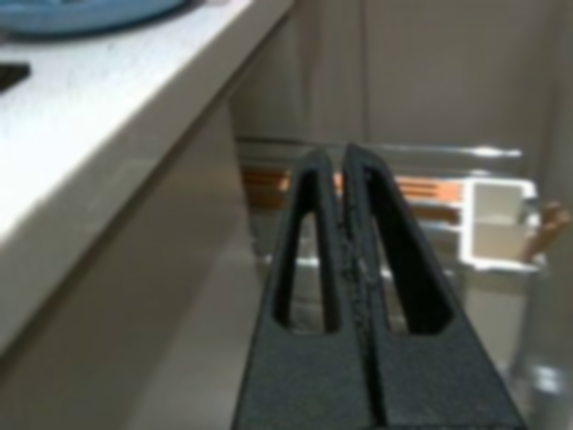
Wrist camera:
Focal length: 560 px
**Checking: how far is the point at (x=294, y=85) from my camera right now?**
78.9 cm.

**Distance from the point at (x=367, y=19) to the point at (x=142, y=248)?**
52.9 cm.

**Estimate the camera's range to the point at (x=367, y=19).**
76.9 cm.

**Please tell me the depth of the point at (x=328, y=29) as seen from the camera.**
78.6 cm.

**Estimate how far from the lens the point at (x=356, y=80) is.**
83.0 cm.

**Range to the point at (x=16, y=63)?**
36.0 cm.

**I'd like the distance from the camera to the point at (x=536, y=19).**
71.5 cm.

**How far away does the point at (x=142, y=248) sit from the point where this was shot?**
38.2 cm.

